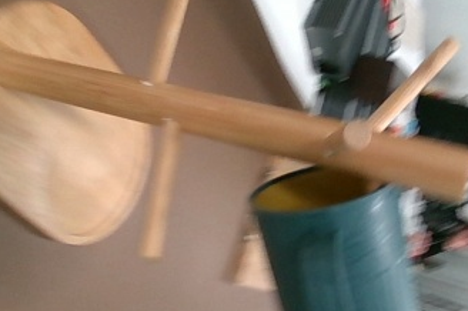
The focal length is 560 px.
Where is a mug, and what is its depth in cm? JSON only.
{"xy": [334, 241], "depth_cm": 26.0}
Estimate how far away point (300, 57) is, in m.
0.853
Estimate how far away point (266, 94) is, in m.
0.768
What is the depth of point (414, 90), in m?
0.286
